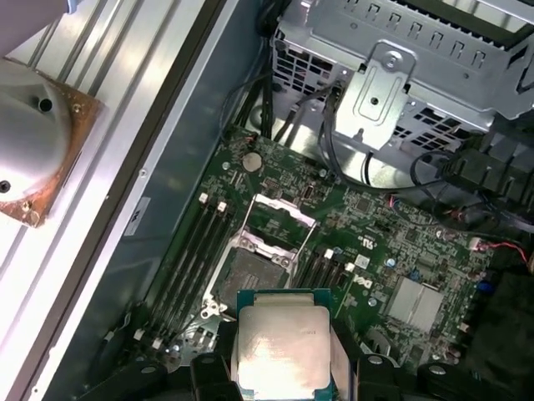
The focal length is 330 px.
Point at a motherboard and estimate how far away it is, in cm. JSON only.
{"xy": [271, 221], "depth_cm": 34.1}
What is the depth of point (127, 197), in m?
0.193
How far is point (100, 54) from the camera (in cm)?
37.7
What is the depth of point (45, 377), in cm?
18.7
